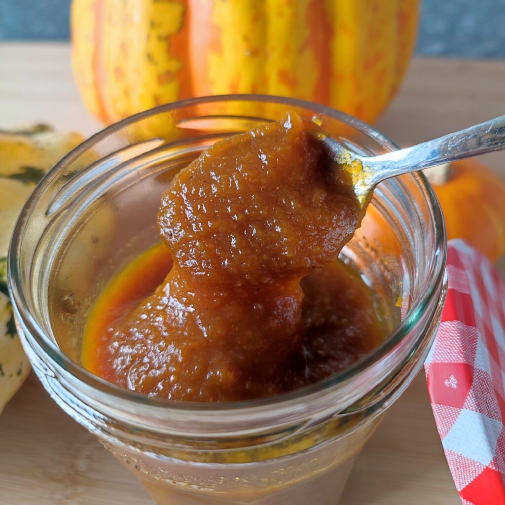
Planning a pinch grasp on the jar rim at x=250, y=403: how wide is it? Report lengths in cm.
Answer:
7.9 centimetres
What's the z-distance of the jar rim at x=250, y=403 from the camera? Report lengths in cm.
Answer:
15.9 centimetres
